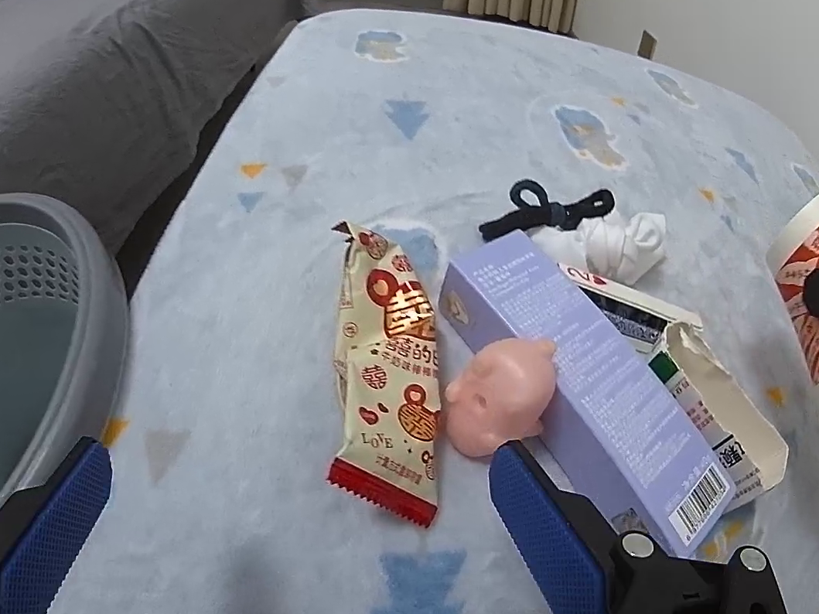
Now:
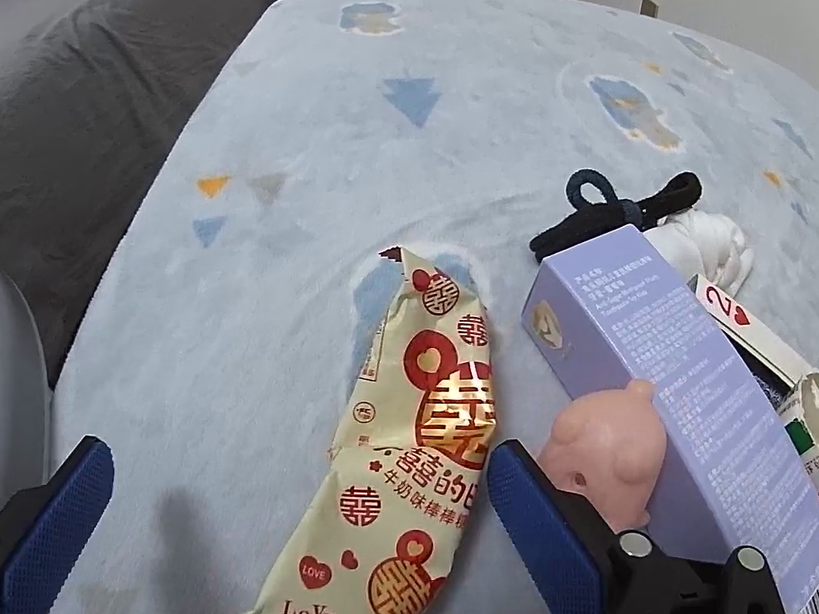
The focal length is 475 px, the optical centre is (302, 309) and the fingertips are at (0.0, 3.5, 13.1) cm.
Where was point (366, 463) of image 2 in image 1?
[368, 351]
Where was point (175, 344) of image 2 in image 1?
[224, 274]
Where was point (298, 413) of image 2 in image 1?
[310, 319]
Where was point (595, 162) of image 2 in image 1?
[541, 174]
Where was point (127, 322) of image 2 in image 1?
[188, 258]
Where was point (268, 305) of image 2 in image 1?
[291, 252]
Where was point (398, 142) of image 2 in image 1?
[392, 149]
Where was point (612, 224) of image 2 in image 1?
[535, 223]
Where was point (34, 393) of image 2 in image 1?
[119, 301]
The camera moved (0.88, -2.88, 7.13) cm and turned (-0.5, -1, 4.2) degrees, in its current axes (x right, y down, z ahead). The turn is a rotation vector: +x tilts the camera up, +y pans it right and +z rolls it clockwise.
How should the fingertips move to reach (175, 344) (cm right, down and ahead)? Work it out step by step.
In image 1: (224, 274)
Lens distortion: small
Corrected for the turn = (224, 274) rotated by (0.5, 1, -4.2) degrees = (230, 275)
Parallax in y = 275 − 344 = -69 px
Pixels from centre = 275 − 309 = -34 px
Depth = (focal length × move down − pixels from centre × move ahead) ÷ parallax = (475 × (-2.88) − (-34) × 7.13) ÷ (-69) = (-1368 − (-242.42)) ÷ (-69) = -1125.58 ÷ (-69) = 16.3 cm
Right of the camera = (x − centre x) × depth ÷ focal length = (175 − 302) × 16.3 ÷ 475 = -4.4 cm
Down from the camera = (y − centre y) × depth ÷ focal length = (344 − 309) × 16.3 ÷ 475 = 1.2 cm
From the fingertips = (right, down, depth) − fingertips = (-4.4, 1.2, 16.3) − (0.0, 3.5, 13.1) = (-4.4, -2.3, 3.2) cm
Would closing now pinch that exact spot? no
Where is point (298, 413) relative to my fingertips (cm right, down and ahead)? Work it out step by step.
In image 1: (310, 319)
Lens distortion: small
Corrected for the turn = (310, 319) rotated by (0.5, 1, -4.2) degrees = (319, 314)
Parallax in y = 314 − 413 = -99 px
Pixels from centre = 314 − 309 = 5 px
Depth = (focal length × move down − pixels from centre × move ahead) ÷ parallax = (475 × (-2.88) − 5 × 7.13) ÷ (-99) = (-1368 − 35.65) ÷ (-99) = -1403.65 ÷ (-99) = 14.2 cm
Right of the camera = (x − centre x) × depth ÷ focal length = (298 − 302) × 14.2 ÷ 475 = -0.1 cm
Down from the camera = (y − centre y) × depth ÷ focal length = (413 − 309) × 14.2 ÷ 475 = 3.1 cm
From the fingertips = (right, down, depth) − fingertips = (-0.1, 3.1, 14.2) − (0.0, 3.5, 13.1) = (-0.1, -0.4, 1.1) cm
Would closing now pinch that exact spot? maybe
